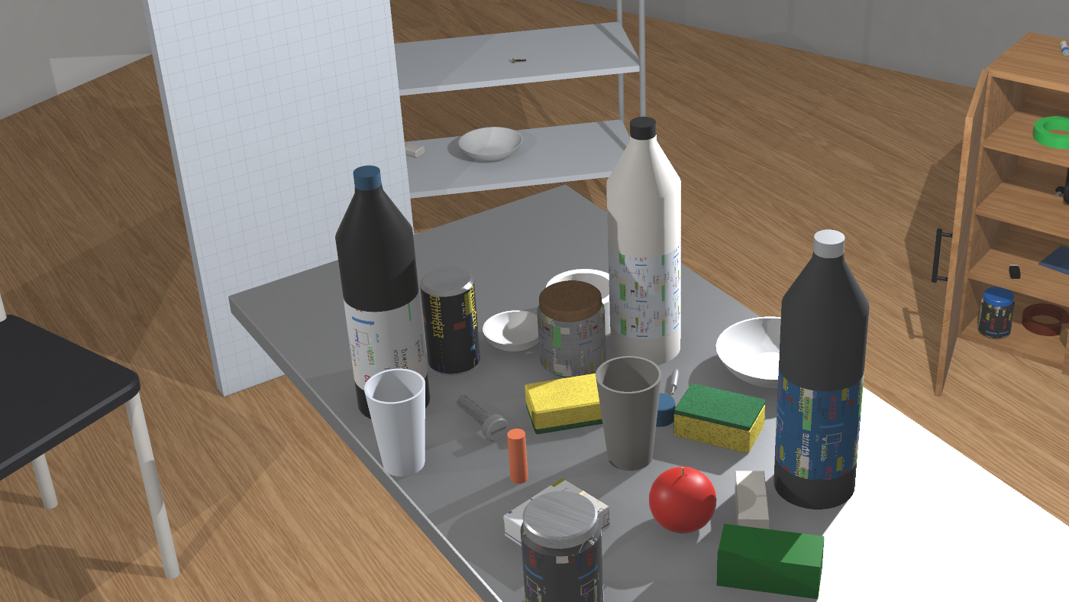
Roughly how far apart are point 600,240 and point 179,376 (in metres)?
1.69

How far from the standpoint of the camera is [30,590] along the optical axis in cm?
291.1

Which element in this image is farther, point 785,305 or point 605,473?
point 605,473

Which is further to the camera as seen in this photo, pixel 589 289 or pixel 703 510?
pixel 589 289

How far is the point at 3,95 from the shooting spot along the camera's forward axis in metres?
4.82

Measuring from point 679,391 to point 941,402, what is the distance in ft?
5.38

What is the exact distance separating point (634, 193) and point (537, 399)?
26.5cm

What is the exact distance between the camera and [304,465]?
3.21 meters

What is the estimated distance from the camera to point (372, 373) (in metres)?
1.76

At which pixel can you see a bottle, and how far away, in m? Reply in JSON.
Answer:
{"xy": [821, 380], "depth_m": 1.527}

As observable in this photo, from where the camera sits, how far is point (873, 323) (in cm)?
356.7

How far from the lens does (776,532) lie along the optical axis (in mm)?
1522

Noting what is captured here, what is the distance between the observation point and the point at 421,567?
2.91m

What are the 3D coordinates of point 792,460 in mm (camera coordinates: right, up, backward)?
(274, -169, -1595)

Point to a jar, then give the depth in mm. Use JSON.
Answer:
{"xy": [562, 549], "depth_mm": 1419}

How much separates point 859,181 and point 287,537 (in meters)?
2.00

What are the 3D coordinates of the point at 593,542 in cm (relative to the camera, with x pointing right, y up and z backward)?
(5.6, -23.0, -143.1)

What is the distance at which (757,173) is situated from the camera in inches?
167.63

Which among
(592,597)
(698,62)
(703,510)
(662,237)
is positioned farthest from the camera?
(698,62)
